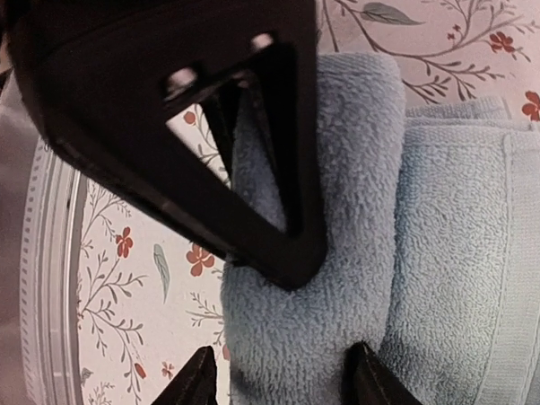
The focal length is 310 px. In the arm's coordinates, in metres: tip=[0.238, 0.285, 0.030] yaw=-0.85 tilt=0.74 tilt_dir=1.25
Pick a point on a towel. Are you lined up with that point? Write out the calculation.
Towel: at (439, 274)
Going straight down, the gripper lands at: (282, 359)
Offset right in the image ≈ 0.051 m
Offset up in the image ≈ 0.027 m
Image right, in the arm's axes = (cos(yaw), sin(yaw)) = (cos(-0.85), sin(-0.85)) = (0.660, -0.751)
Image up, in the arm's axes = (-sin(yaw), cos(yaw)) = (0.751, 0.660)
Move = offset right * image right + offset up * image up = 0.051 * (0.660, -0.751) + 0.027 * (0.751, 0.660) = (0.054, -0.020) m
Goal = tip + move = (0.238, 0.285) + (0.054, -0.020) = (0.292, 0.265) m
Length of the move = sqrt(0.054^2 + (-0.020)^2) = 0.058 m
Lined up (within 0.02 m)? 0.058 >= 0.02, so no
